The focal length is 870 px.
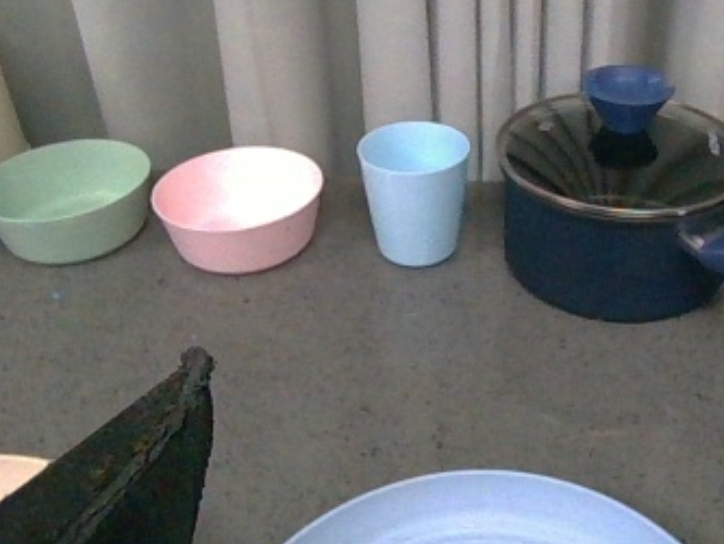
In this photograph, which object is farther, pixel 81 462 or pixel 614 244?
pixel 614 244

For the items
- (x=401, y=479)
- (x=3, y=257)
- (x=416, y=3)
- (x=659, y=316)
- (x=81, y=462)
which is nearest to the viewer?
(x=81, y=462)

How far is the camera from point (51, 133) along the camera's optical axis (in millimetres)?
777

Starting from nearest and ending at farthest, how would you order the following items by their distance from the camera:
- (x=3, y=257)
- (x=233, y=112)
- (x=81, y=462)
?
(x=81, y=462) → (x=3, y=257) → (x=233, y=112)

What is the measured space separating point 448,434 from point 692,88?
0.347 metres

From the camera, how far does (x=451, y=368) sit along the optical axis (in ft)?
1.703

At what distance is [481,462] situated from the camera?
45.9cm

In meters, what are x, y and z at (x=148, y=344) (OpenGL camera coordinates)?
(-0.128, -0.044, -0.562)

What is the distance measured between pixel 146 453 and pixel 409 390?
1.399 ft

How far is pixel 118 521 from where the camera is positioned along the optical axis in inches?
3.31

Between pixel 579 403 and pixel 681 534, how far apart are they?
9.8cm

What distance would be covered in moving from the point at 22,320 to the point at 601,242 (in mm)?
369

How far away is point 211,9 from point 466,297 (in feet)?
0.990

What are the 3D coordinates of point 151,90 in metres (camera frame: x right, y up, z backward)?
(-0.166, 0.145, -0.711)

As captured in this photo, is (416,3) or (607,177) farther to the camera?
(416,3)

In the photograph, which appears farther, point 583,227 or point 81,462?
point 583,227

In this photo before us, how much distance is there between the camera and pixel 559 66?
24.46 inches

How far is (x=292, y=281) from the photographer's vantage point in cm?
60.7

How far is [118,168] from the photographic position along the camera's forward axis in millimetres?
707

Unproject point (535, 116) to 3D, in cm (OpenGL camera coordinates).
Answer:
(12.0, 10.7, -58.5)

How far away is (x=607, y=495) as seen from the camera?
0.434 meters

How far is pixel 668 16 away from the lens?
621 mm

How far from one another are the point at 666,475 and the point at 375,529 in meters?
0.154
